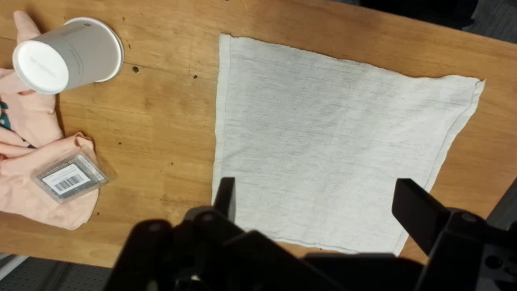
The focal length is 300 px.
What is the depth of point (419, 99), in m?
0.473
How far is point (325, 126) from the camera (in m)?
0.498
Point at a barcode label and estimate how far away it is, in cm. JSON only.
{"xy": [69, 178], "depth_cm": 53.4}
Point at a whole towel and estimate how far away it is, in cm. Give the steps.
Location: (323, 133)
Opposite edges: (215, 131), (439, 171)
Size in pixels = √((439 - 215)² + (171 - 131)²) = 228 px
Physical size ≈ 40.9 cm
Depth = focal length × physical size / size in pixels = 300 × 40.9 / 228 = 53.8 cm
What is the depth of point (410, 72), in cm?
45.4
